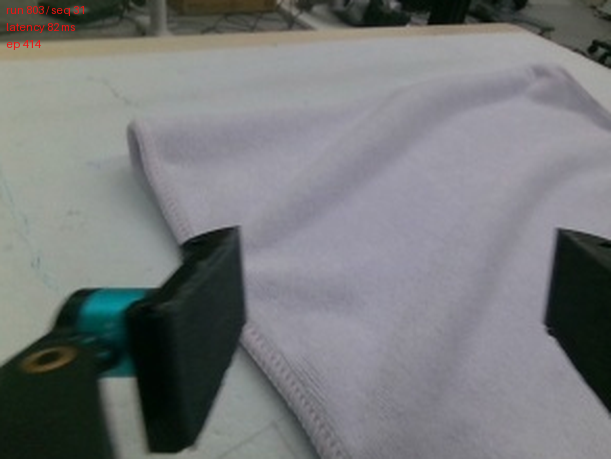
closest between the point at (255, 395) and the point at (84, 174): The point at (255, 395).
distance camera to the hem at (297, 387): 15 centimeters.
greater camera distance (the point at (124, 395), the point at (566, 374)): The point at (566, 374).
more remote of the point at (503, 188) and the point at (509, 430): The point at (503, 188).
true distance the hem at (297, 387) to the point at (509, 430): 7 centimeters.
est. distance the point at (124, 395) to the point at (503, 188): 23 centimeters.
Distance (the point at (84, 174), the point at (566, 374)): 22 centimeters.
